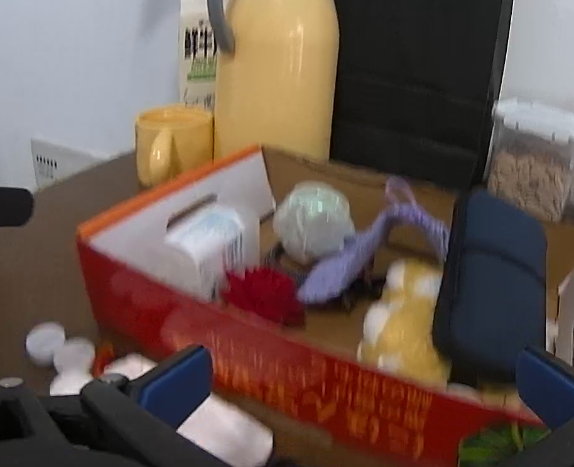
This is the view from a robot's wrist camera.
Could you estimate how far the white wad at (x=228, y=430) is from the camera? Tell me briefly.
The range from the camera to the white wad at (x=228, y=430) is 0.234 m.
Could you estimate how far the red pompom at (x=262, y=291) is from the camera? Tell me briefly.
The range from the camera to the red pompom at (x=262, y=291) is 0.307 m.
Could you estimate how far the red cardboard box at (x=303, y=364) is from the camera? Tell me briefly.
The range from the camera to the red cardboard box at (x=303, y=364) is 0.215 m.
